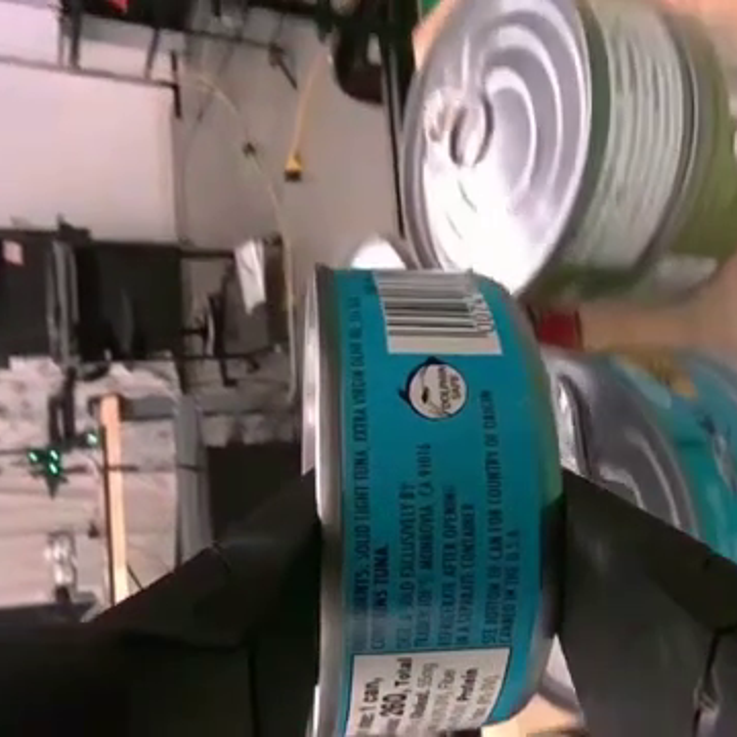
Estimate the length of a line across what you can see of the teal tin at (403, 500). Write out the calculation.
Real size ~ 3.3 cm
Opposite edges: (317, 502), (559, 497)
Apparent size = sqrt((559 - 317)**2 + (502 - 497)**2) = 242 px
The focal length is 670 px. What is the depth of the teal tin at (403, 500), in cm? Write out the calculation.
Distance from the camera = focal length * real size / apparent size = 670 * 3.3 / 242 = 9.1 cm
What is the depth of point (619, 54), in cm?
14.1
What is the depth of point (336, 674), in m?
0.09
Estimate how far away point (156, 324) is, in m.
3.40
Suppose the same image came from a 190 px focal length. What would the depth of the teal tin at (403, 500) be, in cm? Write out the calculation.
Distance from the camera = focal length * real size / apparent size = 190 * 3.3 / 242 = 2.6 cm
